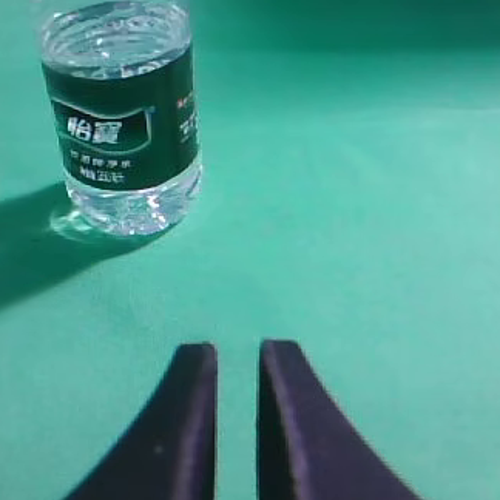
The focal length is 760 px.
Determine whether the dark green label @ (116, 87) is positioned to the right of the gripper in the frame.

Nope.

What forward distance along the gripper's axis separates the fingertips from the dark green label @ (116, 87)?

Around 0.172m.

